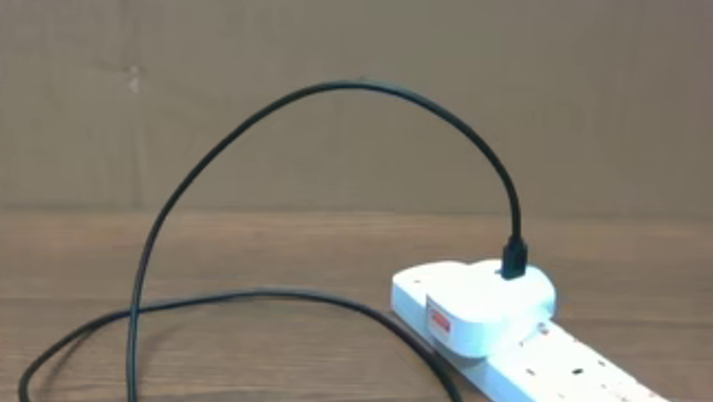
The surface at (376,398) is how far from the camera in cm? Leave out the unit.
39.8
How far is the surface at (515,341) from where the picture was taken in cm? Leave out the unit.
40.2
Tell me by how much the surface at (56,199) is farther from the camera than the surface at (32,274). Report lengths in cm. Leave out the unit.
11.8
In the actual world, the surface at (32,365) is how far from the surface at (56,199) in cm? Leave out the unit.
25.7
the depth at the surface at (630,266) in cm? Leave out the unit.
55.5
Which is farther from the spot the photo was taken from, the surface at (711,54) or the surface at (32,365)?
surface at (711,54)
